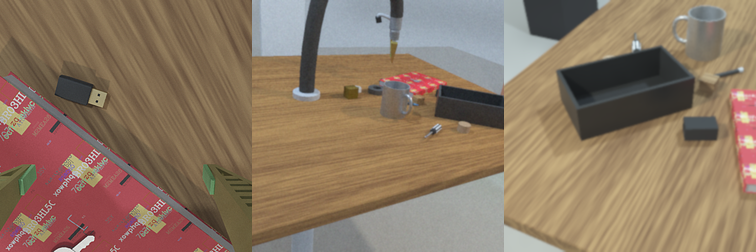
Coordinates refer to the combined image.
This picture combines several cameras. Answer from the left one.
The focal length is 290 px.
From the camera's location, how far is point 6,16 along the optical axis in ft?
0.708

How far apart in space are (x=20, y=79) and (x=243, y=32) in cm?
17.3

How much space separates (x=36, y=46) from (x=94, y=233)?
0.156 metres

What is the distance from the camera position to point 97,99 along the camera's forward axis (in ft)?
0.735

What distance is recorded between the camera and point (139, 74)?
8.85 inches

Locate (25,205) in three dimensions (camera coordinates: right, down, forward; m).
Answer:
(-0.080, 0.063, 0.237)

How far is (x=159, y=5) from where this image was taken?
21.0 centimetres

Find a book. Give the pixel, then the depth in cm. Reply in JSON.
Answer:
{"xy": [64, 182], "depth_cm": 23.0}

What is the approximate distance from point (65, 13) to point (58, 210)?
5.98 inches

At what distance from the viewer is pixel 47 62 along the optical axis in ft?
0.737

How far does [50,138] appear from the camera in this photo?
219 millimetres

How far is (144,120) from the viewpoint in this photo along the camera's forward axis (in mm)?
236

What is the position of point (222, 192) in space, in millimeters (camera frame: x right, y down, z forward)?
(41, 28, 122)

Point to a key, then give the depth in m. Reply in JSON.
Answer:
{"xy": [77, 246], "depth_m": 0.244}

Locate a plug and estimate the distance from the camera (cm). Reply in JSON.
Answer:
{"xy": [80, 91], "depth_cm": 22.0}

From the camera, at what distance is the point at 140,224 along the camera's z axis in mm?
239
